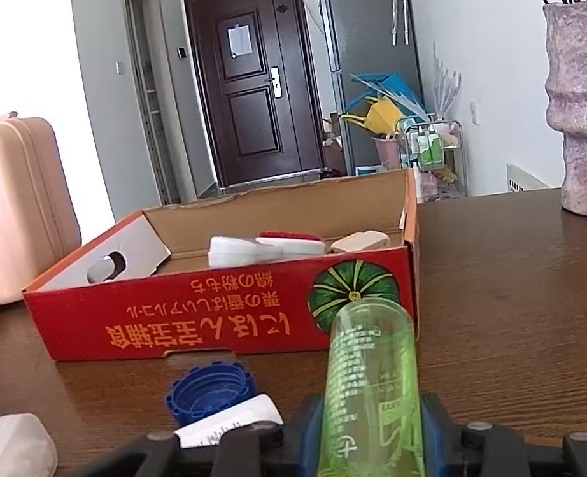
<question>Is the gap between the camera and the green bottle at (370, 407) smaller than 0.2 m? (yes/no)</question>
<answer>yes</answer>
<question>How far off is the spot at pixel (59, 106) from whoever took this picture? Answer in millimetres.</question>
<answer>Close to 2584 mm.</answer>
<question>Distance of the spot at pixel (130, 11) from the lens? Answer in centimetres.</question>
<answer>Depth: 335.0 cm.</answer>
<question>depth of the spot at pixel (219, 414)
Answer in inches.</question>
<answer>Close to 9.0 in.</answer>
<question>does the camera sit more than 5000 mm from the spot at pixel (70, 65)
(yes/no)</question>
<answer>no</answer>
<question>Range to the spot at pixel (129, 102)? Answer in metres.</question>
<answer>Roughly 3.225 m from the viewpoint.</answer>
